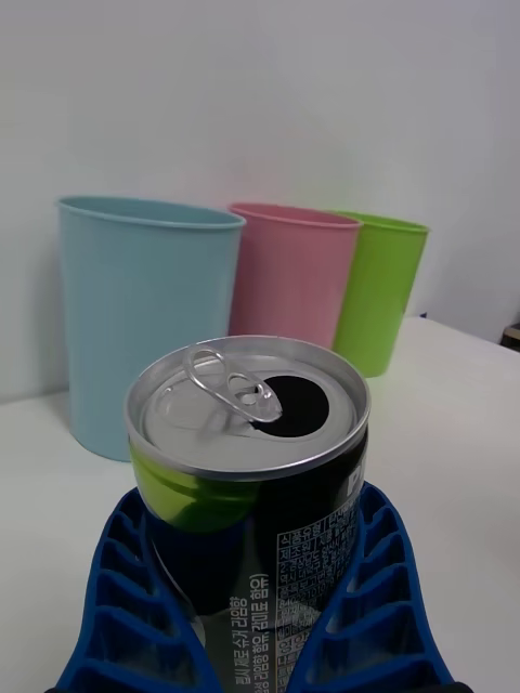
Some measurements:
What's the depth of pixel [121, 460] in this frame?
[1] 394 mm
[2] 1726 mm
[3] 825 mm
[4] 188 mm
1

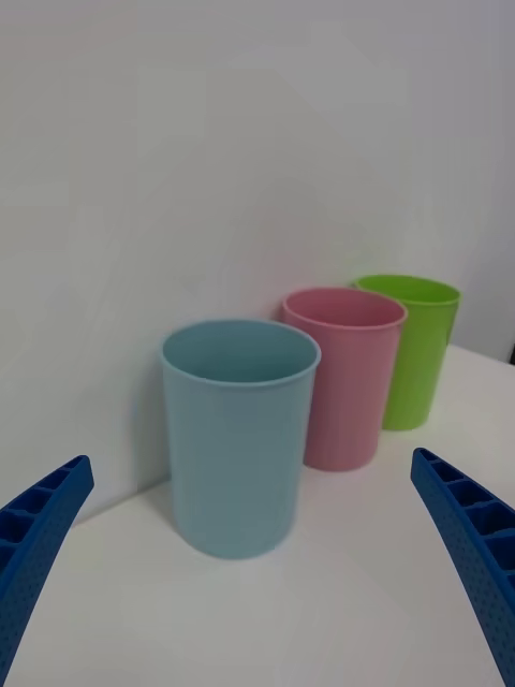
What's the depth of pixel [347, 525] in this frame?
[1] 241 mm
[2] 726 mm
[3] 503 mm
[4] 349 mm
3

